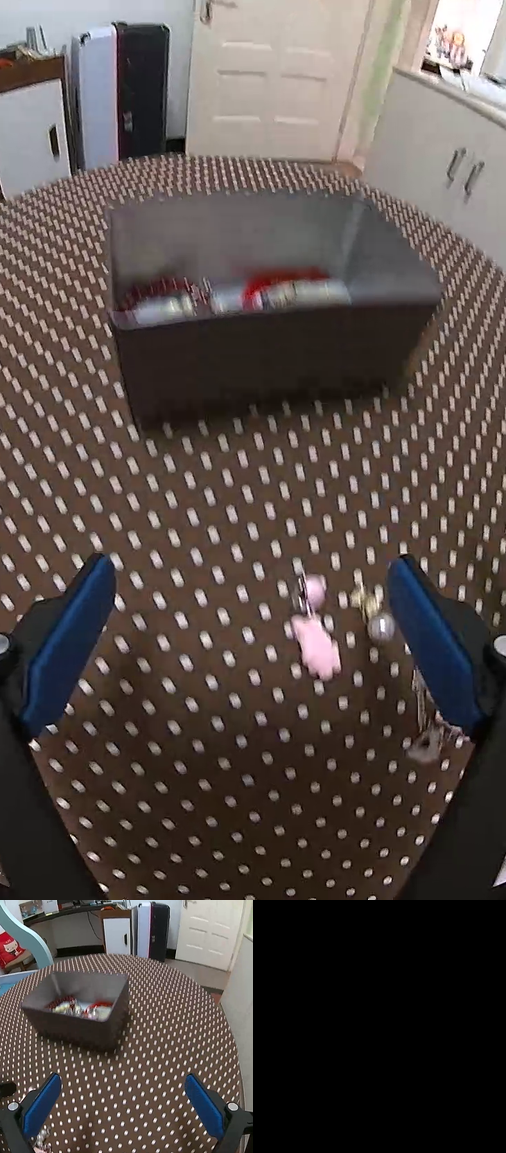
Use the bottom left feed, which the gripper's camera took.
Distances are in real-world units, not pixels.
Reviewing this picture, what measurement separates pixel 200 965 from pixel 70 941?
6.475 ft

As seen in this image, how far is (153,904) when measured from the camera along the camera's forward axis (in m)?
1.153

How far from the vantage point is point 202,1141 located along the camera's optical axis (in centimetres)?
12.3

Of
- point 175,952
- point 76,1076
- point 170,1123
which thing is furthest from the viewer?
point 175,952

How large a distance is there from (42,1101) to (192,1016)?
0.822ft

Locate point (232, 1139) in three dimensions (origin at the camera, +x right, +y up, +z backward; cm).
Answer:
(4.5, -4.6, -3.9)

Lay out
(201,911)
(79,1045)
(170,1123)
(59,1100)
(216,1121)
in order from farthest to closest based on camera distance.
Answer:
1. (201,911)
2. (79,1045)
3. (59,1100)
4. (170,1123)
5. (216,1121)

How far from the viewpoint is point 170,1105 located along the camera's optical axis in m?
0.159

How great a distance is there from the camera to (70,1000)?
27.3cm

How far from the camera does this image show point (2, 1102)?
149 mm

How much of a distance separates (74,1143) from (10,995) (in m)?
0.385

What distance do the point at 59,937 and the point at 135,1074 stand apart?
100.51 inches

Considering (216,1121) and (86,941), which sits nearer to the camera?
(216,1121)

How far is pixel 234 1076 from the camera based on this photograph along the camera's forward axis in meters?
0.174

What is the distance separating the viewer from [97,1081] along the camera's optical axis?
0.601ft

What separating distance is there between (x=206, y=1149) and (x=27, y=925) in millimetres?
2336

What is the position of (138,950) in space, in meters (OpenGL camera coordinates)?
(0.136, 0.863, -1.594)

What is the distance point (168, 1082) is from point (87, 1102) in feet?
0.340

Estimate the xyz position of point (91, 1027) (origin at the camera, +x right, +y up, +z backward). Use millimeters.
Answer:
(-40, -1, -173)

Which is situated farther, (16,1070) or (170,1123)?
(16,1070)

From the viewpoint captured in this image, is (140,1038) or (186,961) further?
(186,961)

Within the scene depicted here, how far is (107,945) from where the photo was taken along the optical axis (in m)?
1.448

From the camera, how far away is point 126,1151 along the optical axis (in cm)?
12.5
